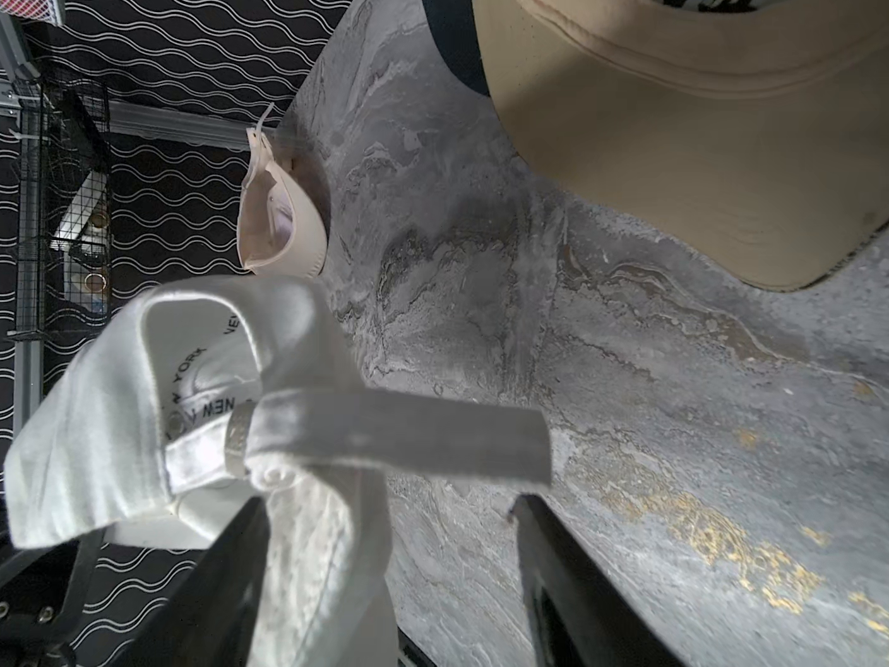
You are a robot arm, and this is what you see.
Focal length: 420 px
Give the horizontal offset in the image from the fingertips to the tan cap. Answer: right 5.2 inches
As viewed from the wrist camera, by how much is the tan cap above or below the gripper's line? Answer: up 2.5 inches
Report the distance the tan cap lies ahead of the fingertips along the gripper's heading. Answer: approx. 3.9 inches
